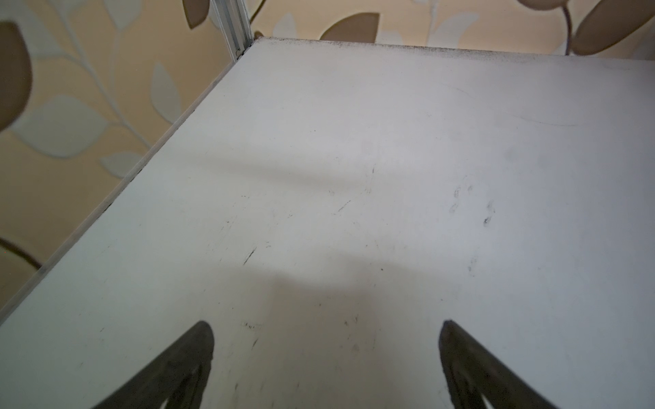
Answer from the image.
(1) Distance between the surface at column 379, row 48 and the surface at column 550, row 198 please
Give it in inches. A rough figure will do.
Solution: Straight line: 11 inches.
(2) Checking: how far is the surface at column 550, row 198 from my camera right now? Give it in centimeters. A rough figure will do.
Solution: About 18 centimeters.
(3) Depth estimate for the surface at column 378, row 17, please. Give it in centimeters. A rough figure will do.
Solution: Somewhere near 34 centimeters.
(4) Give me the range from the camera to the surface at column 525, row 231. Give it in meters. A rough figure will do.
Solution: About 0.17 meters from the camera.
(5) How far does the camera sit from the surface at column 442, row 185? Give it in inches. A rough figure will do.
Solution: Depth: 8 inches.
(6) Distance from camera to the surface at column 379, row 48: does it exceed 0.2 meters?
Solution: yes
